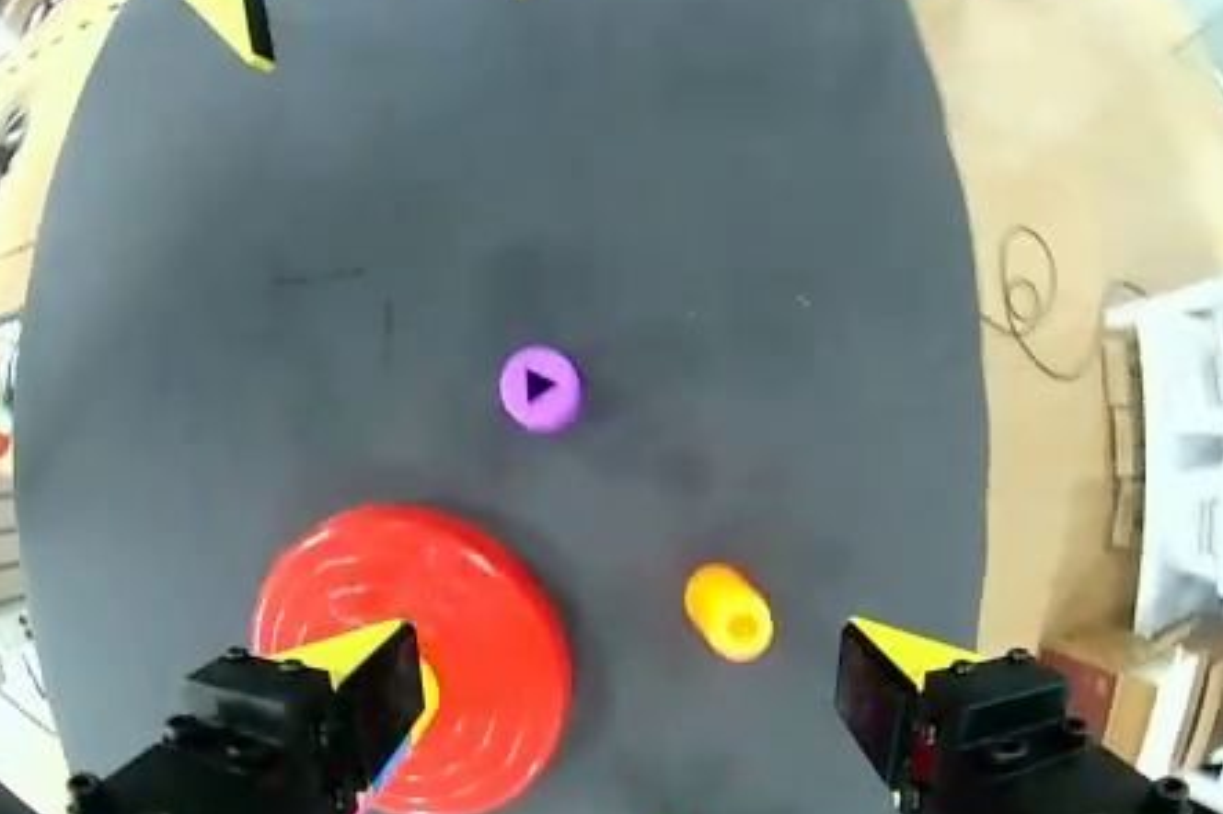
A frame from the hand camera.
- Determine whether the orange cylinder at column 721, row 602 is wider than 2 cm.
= yes
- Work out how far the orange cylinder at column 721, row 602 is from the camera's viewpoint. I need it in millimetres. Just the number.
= 245
